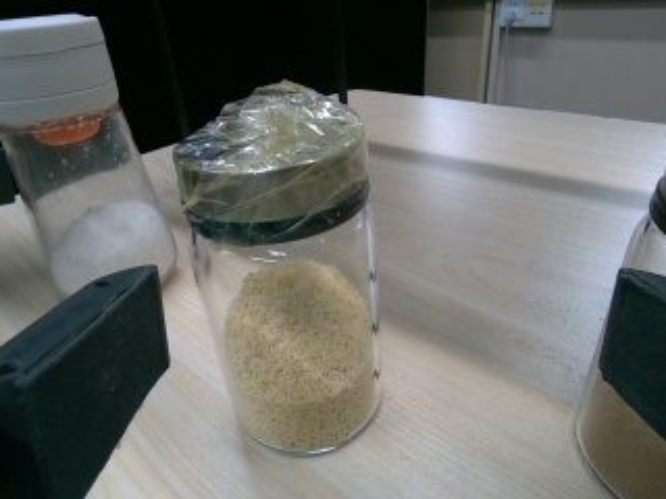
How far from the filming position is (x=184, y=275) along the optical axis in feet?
0.89

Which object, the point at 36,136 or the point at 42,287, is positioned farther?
the point at 42,287

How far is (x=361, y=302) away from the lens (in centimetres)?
14.3

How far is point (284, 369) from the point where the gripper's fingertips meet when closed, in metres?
0.05

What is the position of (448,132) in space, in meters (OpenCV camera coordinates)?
(0.121, -0.124, 0.473)

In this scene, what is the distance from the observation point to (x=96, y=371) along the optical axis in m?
0.07

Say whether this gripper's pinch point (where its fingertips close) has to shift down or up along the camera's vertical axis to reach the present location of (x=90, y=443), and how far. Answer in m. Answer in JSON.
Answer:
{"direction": "down", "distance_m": 0.023}

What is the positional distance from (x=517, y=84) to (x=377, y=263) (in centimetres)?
162.5

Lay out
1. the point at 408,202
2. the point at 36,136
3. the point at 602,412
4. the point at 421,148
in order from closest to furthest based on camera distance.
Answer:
the point at 602,412, the point at 36,136, the point at 408,202, the point at 421,148

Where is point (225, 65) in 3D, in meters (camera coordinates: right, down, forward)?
(-0.253, -0.435, 1.068)

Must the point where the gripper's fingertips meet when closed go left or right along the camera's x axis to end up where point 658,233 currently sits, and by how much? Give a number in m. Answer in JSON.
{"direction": "right", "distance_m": 0.071}

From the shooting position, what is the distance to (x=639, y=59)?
135.4cm

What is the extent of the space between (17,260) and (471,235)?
0.30 m

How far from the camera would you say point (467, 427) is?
16.9 centimetres

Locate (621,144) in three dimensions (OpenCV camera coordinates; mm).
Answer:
(264, -96, 408)

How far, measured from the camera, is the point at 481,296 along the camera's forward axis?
0.23m

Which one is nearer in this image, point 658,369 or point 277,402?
point 658,369

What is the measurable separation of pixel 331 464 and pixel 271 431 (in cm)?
2.5

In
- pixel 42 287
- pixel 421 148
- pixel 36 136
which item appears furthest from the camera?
pixel 421 148

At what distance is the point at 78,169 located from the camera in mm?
200

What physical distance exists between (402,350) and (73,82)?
181 mm

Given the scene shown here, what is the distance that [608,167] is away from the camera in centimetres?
36.7

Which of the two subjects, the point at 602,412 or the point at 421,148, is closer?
the point at 602,412

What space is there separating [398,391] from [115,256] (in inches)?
5.86

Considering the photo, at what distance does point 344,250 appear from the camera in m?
0.13

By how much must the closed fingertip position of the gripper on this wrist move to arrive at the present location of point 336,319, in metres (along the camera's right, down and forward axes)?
(-0.009, 0.014, 0.023)

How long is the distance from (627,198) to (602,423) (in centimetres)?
23.3
